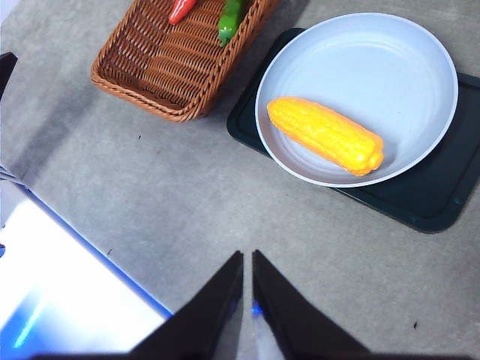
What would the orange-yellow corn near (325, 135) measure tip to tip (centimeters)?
13.2cm or so.
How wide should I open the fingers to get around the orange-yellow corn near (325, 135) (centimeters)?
My estimate is 4.4cm.
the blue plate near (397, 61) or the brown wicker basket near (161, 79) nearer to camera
Looks like the blue plate.
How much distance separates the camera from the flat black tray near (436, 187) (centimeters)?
Roughly 31.6cm from the viewpoint.
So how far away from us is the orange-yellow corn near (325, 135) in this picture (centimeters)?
About 32.2cm from the camera.
